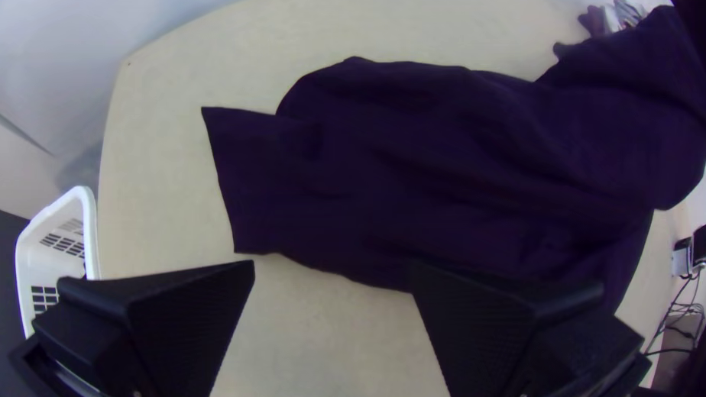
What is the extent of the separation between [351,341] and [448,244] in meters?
0.106

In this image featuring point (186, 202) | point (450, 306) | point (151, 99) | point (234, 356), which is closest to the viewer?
point (450, 306)

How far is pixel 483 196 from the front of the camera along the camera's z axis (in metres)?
0.192

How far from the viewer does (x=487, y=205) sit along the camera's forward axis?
7.58 inches

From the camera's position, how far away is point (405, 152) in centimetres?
19.7

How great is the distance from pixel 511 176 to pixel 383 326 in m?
0.157

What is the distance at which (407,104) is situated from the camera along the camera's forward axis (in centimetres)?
20.1

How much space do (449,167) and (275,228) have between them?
0.137 meters

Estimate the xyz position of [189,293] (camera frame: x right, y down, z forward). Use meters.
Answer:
(-0.044, 0.026, 0.058)

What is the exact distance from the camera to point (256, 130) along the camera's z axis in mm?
190

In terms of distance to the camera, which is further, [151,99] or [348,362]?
[151,99]

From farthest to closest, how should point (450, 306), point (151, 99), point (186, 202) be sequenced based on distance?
point (151, 99), point (186, 202), point (450, 306)

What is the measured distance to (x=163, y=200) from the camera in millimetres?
215

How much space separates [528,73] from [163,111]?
465 mm

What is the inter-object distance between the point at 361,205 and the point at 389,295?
7.5cm

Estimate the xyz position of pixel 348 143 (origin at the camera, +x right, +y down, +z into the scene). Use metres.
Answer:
(-0.004, -0.045, 0.210)

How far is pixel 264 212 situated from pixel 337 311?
0.096 metres

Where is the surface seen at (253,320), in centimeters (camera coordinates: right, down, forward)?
(-8.0, 10.1, 18.9)

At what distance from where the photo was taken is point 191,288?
0.059 m

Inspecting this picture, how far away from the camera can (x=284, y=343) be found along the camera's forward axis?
18.5 cm

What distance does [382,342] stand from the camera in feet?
0.615

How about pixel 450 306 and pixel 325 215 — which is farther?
pixel 325 215

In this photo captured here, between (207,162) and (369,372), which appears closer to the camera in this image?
(369,372)
